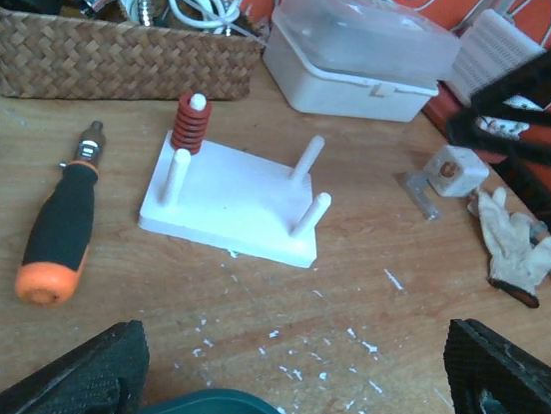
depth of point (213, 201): 358 mm
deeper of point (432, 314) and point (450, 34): point (450, 34)
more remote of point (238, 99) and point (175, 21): point (238, 99)
